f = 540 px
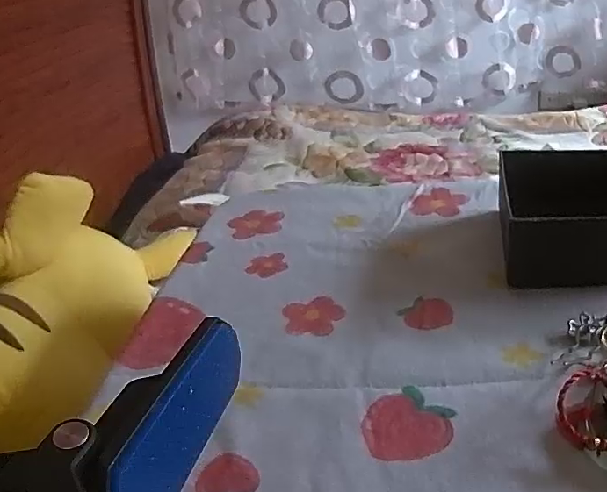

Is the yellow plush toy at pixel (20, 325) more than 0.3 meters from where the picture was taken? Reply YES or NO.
YES
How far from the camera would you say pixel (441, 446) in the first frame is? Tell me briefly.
It's 0.26 meters away.
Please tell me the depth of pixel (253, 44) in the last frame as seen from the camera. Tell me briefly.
2.17 meters from the camera.
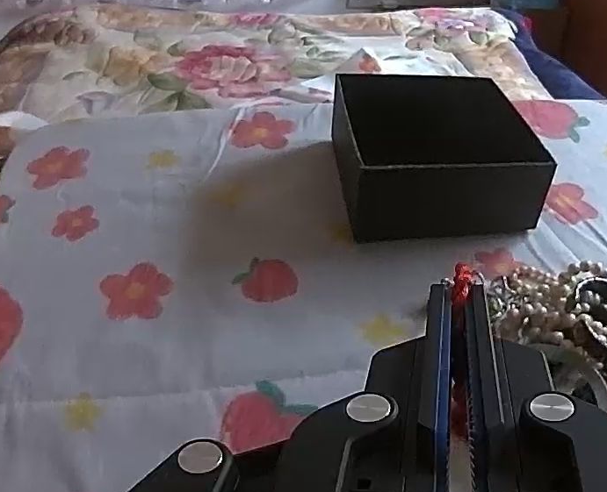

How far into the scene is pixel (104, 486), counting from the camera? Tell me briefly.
Pixel (104, 486) sits about 0.22 meters away.
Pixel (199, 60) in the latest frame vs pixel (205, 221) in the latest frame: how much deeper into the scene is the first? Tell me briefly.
By about 0.81 meters.
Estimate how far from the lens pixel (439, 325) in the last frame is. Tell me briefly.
Roughly 0.10 meters.
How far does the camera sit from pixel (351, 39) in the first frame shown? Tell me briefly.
I'd say 2.09 meters.
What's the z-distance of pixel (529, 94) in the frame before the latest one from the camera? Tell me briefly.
2.08 meters, roughly.
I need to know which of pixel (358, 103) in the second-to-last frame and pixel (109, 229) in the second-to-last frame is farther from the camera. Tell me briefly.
Looks like pixel (358, 103) in the second-to-last frame.
